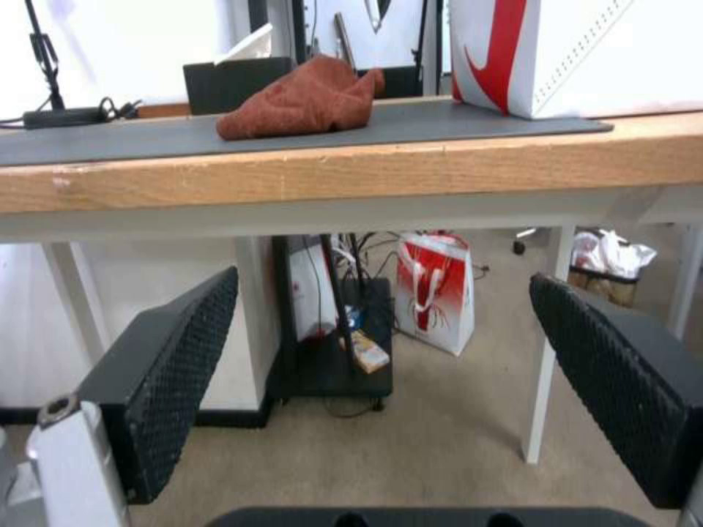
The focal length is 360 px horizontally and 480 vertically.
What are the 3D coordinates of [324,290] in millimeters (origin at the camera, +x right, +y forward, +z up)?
(-100, 1285, -69)

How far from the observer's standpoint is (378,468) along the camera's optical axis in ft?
3.394

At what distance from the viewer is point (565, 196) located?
0.231m

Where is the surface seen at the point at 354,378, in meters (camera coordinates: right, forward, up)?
(0.008, 1.199, -0.286)

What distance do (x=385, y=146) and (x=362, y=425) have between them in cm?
102.9

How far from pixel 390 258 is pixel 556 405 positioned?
1.040 meters

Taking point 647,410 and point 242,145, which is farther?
point 242,145

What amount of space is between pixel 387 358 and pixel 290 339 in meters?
0.341

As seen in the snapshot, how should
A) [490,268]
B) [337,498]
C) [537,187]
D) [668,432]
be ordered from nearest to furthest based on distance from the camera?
[668,432], [537,187], [337,498], [490,268]

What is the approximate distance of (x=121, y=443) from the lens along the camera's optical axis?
6.9 cm

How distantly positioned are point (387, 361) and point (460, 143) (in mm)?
1057

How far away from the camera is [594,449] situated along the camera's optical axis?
1.019 metres

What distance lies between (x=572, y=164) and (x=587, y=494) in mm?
991

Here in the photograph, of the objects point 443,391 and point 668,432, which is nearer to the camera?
point 668,432

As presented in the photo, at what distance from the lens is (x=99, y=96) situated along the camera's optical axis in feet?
3.012

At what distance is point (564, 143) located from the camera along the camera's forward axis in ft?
0.700

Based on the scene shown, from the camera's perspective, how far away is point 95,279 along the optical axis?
1.044m

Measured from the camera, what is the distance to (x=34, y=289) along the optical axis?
108.7 centimetres

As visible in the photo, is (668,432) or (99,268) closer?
(668,432)

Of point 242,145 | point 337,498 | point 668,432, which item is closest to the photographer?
point 668,432

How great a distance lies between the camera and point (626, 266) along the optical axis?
1.236 metres

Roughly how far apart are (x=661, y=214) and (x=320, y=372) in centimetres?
109.1

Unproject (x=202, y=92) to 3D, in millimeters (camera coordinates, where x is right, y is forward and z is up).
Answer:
(-330, 780, 285)
